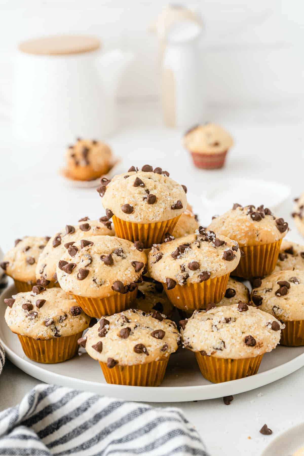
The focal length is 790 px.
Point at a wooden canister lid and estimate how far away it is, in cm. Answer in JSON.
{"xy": [60, 45], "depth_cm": 80.9}
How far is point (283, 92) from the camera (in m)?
0.974
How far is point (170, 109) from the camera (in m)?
0.897
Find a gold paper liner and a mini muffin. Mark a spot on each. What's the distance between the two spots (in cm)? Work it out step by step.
Gold paper liner: pixel (136, 373), depth ≈ 40.6 cm
Mini muffin: pixel (230, 340), depth ≈ 40.3 cm
Difference in the image plane ≈ 5.1 cm
Depth difference = 40.6 - 40.3 = 0.3 cm
Distance = √(difference in the image plane² + depth difference²) = √(5.1² + 0.3²) = 5.1 cm
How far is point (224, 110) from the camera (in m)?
0.985
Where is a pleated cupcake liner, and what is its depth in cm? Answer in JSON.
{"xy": [144, 230], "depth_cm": 43.8}
